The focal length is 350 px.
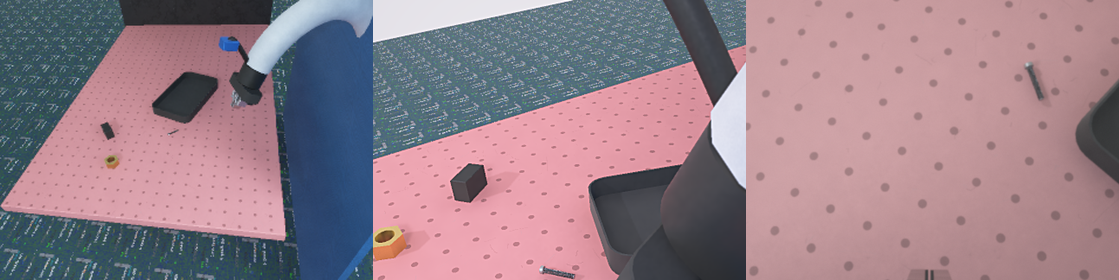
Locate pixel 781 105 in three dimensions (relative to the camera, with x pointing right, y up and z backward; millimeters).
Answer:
(-154, 35, -349)

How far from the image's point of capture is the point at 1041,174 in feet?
1.072

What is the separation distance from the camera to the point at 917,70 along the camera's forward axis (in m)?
0.358

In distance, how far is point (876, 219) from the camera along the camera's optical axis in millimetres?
317

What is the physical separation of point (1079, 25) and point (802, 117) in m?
0.303

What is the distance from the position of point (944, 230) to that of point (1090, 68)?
0.719ft

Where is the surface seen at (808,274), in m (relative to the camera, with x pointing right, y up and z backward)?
(-0.111, -0.121, -0.304)

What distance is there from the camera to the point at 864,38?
369 mm

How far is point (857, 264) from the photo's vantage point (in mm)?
306

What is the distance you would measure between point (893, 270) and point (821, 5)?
0.289 metres

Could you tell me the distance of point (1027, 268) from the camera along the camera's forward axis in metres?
0.304

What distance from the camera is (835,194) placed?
32.4cm

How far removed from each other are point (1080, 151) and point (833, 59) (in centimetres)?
26.5

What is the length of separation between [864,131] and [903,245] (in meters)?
0.116

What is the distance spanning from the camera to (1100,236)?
311 millimetres

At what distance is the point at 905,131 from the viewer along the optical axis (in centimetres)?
34.0

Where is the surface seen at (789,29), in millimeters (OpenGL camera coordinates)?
(-156, 119, -373)
